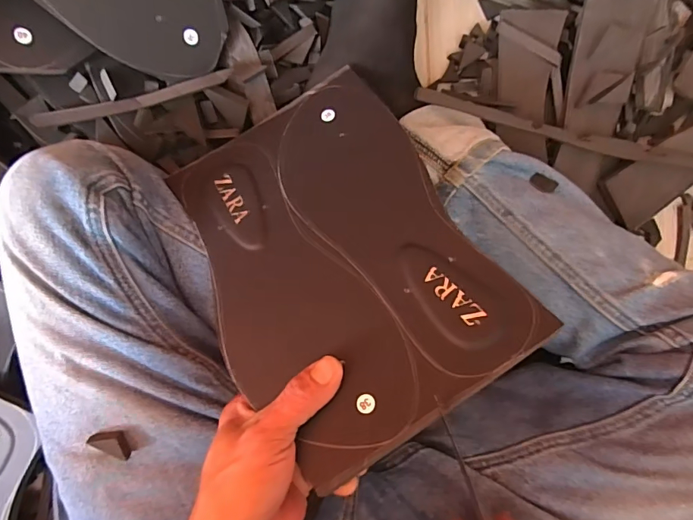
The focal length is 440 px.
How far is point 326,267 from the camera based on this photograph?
0.295 metres

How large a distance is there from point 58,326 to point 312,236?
0.177m

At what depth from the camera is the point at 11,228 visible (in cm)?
28.4

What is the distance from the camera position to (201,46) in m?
0.361

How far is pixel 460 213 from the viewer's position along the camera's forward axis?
0.375 m

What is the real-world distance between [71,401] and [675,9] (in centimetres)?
62.3

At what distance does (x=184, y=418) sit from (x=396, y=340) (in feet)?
0.534

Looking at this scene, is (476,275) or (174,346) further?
(174,346)

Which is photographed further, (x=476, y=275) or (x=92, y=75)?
(x=92, y=75)

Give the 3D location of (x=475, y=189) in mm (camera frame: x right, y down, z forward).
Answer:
(106, -58, 364)

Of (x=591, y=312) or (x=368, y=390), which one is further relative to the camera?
(x=591, y=312)

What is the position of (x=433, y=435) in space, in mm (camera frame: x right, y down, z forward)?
(73, 147, 370)

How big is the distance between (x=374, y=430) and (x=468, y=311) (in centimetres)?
8.8

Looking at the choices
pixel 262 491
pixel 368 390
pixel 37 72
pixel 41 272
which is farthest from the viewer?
pixel 37 72

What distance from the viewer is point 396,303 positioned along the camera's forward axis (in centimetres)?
27.5

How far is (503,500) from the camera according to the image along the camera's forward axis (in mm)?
328

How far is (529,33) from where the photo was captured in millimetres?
404

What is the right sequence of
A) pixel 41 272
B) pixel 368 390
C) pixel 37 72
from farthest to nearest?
pixel 37 72 → pixel 41 272 → pixel 368 390

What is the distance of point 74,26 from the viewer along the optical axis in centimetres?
32.0

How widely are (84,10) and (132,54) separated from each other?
3.9 cm

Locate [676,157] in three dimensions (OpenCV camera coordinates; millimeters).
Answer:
(317, -99, 424)

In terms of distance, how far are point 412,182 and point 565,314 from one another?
17.1 cm

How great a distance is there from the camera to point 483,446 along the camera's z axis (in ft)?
1.171
